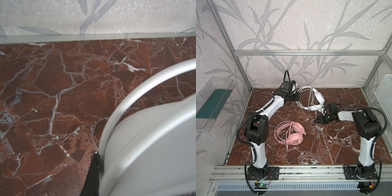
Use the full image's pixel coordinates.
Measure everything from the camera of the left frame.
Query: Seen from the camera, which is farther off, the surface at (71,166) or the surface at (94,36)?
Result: surface at (94,36)
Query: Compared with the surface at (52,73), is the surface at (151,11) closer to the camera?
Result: No.
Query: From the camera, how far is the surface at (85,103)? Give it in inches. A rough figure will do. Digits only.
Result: 11
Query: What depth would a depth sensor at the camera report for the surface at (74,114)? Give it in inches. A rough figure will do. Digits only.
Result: 10
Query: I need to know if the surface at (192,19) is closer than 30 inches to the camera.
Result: Yes.
